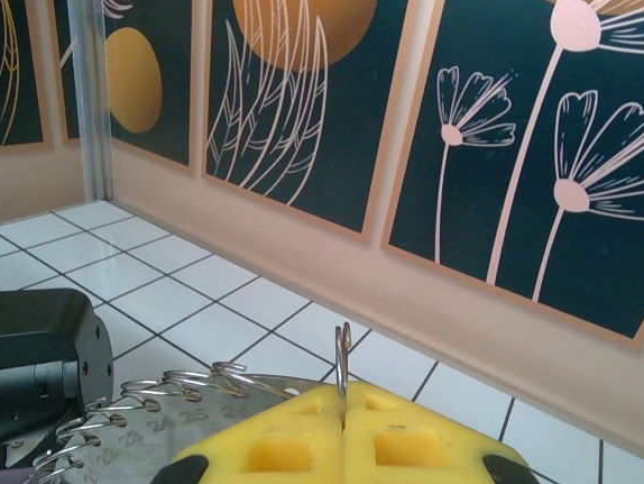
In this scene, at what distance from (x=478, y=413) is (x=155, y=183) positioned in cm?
68.2

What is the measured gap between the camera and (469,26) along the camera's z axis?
482mm

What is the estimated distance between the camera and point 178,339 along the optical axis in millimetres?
546

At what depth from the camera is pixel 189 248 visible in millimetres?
755

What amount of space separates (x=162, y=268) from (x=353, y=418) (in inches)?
26.03

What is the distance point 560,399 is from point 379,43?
496mm

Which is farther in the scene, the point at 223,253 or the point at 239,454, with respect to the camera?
the point at 223,253

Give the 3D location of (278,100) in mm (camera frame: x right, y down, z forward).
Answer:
(-62, -205, 645)

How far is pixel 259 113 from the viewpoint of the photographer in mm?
670

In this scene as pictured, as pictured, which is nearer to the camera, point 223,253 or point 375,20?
point 375,20

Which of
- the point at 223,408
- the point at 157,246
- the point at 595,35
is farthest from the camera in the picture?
the point at 157,246

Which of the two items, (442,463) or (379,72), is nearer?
(442,463)

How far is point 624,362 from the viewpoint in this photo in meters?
0.49

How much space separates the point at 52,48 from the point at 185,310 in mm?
539

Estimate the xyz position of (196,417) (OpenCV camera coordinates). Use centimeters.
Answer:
(-3.0, 4.1, 10.5)

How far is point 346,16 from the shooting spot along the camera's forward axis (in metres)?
0.55

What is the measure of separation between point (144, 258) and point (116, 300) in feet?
0.39

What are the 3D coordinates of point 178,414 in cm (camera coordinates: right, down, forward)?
(-3.4, 4.1, 10.6)

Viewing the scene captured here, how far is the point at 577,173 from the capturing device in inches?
18.34

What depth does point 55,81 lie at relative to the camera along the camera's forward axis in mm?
794

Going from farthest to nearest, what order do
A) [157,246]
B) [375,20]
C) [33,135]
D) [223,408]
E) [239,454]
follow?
1. [33,135]
2. [157,246]
3. [375,20]
4. [223,408]
5. [239,454]

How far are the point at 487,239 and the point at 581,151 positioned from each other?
143 mm

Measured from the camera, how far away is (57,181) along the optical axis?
85.5cm
